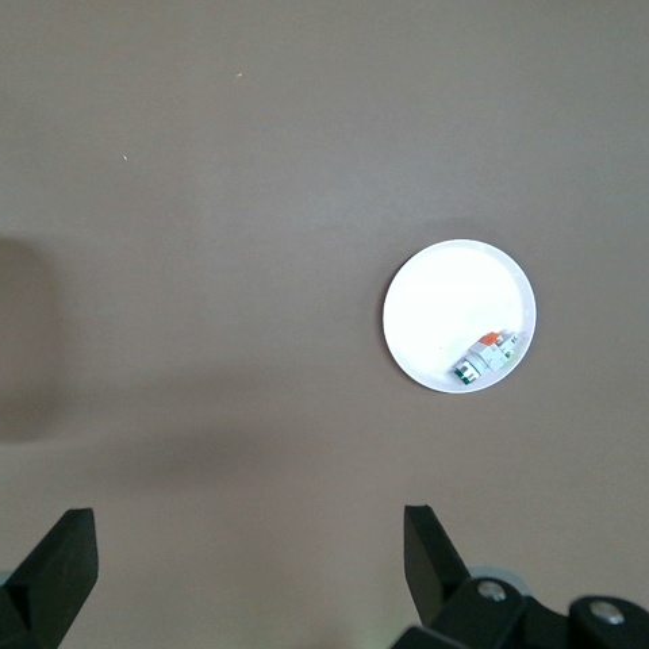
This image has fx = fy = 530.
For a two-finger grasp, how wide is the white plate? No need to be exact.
around 7in
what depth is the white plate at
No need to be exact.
around 25in
